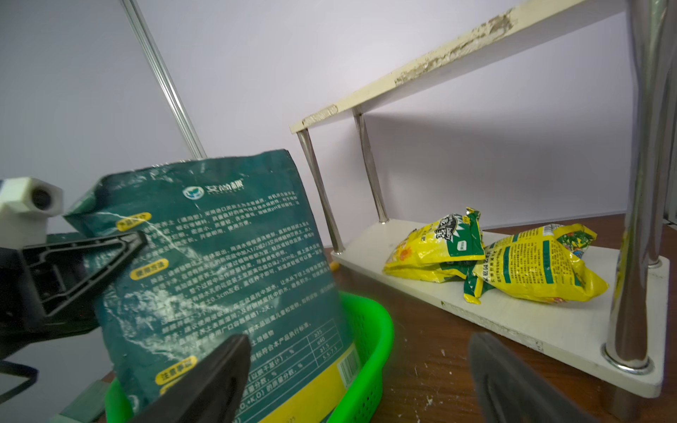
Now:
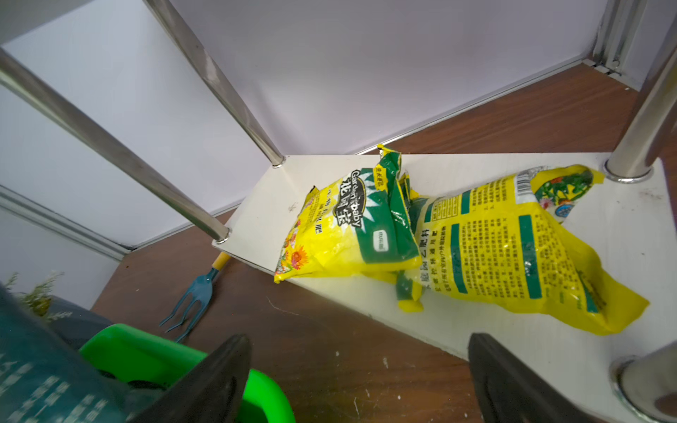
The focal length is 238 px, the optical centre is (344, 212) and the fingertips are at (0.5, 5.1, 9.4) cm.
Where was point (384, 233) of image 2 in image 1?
[465, 242]
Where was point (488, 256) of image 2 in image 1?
[524, 259]
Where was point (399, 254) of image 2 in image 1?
[472, 252]
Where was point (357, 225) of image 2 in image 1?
[448, 239]
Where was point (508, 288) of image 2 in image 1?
[534, 276]
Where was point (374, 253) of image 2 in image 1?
[457, 251]
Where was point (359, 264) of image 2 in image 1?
[446, 257]
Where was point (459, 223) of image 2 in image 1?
[510, 245]
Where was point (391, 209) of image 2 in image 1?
[471, 232]
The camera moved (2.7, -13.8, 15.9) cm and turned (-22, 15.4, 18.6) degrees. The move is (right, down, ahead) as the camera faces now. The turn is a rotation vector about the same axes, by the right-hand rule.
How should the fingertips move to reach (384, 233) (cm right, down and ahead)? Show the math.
Match in image 1: (465, 242)
Lens distortion: small
Corrected for the turn = (465, 242) rotated by (22, -15.4, -18.6) degrees = (385, 122)
Disparity in y = 122 − 233 = -111 px
Pixels from centre = 122 − 212 = -90 px
Depth = (focal length × move down − pixels from centre × move ahead) / disparity = (238 × (-13.8) − (-90) × 15.9) / (-111) = (-3284.4 − (-1431)) / (-111) = -1853.4 / (-111) = 16.7 cm
Right of the camera = (x − centre x) × depth / focal length = (384 − 344) × 16.7 / 238 = 2.8 cm
Down from the camera = (y − centre y) × depth / focal length = (233 − 212) × 16.7 / 238 = 1.5 cm
From the fingertips = (right, down, depth) − fingertips = (2.8, 1.5, 16.7) − (0.5, 5.1, 9.4) = (2.3, -3.6, 7.3) cm
Is that point where the fingertips would close? no
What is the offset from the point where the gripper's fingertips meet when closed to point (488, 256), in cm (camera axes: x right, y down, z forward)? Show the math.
Match in image 1: (524, 259)
Lens distortion: small
Corrected for the turn = (524, 259) rotated by (22, -15.4, -18.6) degrees = (435, 123)
Disparity in y = 123 − 256 = -133 px
Pixels from centre = 123 − 212 = -89 px
Depth = (focal length × move down − pixels from centre × move ahead) / disparity = (238 × (-13.8) − (-89) × 15.9) / (-133) = (-3284.4 − (-1415.1)) / (-133) = -1869.3 / (-133) = 14.1 cm
Right of the camera ≈ 8.6 cm
Down from the camera ≈ 2.4 cm
From the fingertips = (right, down, depth) − fingertips = (8.6, 2.4, 14.1) − (0.5, 5.1, 9.4) = (8.1, -2.7, 4.7) cm
Is that point where the fingertips would close? no
